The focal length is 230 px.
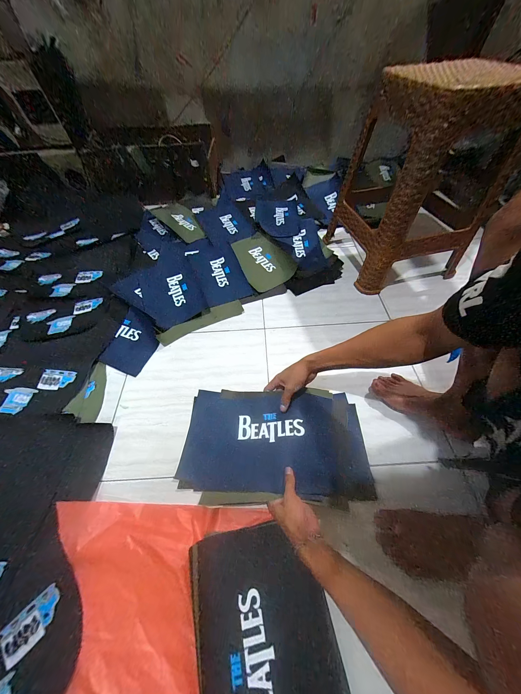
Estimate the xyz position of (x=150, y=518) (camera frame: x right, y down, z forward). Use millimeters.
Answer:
(-223, 348, 464)

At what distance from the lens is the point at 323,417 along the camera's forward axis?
542mm

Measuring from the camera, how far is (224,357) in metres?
0.68

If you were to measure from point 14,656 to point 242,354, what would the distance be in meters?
0.67

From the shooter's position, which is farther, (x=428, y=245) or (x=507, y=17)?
(x=428, y=245)

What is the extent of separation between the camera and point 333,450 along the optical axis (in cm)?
51.1

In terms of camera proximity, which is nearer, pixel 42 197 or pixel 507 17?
pixel 507 17

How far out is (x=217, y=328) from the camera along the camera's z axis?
0.74 m

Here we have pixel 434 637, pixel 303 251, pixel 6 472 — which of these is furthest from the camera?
pixel 303 251

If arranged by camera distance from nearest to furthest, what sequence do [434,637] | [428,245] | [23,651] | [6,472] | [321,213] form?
[434,637] < [23,651] < [6,472] < [428,245] < [321,213]

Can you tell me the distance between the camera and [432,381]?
1.989 ft

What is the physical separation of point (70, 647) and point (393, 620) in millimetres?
508

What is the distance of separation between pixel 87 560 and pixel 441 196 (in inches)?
45.47

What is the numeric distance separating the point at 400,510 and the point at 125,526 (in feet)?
1.79

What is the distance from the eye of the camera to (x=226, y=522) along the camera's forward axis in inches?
18.00

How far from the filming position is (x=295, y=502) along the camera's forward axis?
1.375ft

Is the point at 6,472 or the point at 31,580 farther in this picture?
the point at 6,472

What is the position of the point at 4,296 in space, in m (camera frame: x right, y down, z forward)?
(-0.977, -0.192, 0.872)

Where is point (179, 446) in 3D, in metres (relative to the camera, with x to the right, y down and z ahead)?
(-0.192, 0.237, 0.545)

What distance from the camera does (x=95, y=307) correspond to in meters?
0.82

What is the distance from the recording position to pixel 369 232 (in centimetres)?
73.2

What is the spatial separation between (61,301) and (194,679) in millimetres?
1051

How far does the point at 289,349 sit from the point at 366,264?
38.9cm
